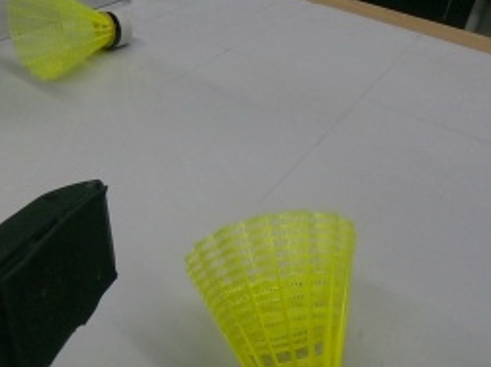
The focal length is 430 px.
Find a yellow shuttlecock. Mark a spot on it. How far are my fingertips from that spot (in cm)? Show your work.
Where the fingertips would meet: at (316, 208), depth ≈ 11.2 cm
Yellow shuttlecock: at (270, 266), depth ≈ 13.3 cm
Forward = object depth − fingertip depth = 13.3 − 11.2 = 2.1 cm
Right of the fingertips ≈ -1.3 cm
Down from the fingertips ≈ 1.9 cm
Straight-line distance = √(forward² + right² + down²) = √(2.1² + (-1.3)² + 1.9²) = 3.1 cm
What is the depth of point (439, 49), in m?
0.39
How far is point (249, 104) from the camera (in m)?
0.29
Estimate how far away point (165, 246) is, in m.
0.20
